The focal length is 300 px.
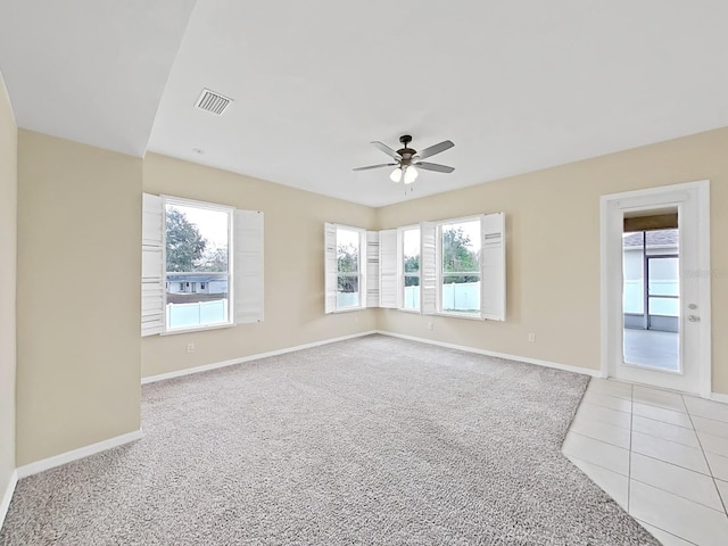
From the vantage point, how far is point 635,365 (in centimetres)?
364

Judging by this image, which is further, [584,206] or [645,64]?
[584,206]

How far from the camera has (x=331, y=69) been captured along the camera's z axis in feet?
7.25

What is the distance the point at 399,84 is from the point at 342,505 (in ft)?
9.50

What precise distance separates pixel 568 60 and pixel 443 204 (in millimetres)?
3456

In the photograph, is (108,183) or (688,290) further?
(688,290)

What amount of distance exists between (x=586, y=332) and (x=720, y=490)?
2.29 meters

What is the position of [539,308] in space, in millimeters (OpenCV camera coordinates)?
(2523, 514, 4371)

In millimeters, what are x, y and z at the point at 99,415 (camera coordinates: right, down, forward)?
(-1965, 1061, 2262)

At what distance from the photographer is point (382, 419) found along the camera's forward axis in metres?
2.78

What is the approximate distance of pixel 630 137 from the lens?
3295 millimetres

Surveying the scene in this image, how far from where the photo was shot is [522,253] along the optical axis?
4.55m

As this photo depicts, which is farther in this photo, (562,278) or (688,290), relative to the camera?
(562,278)

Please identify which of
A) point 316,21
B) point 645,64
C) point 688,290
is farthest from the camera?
point 688,290

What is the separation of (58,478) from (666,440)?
435cm

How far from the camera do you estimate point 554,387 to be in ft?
11.5

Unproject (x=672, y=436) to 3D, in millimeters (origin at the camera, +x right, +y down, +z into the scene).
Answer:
(2497, 1320, 2461)

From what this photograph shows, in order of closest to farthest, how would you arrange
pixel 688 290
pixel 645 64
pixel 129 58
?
pixel 129 58 < pixel 645 64 < pixel 688 290

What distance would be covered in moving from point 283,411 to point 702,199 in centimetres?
481

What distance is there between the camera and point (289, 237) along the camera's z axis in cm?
509

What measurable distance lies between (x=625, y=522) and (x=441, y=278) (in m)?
4.25

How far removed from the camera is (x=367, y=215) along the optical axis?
6.58 m

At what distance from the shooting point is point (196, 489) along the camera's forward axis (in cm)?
185
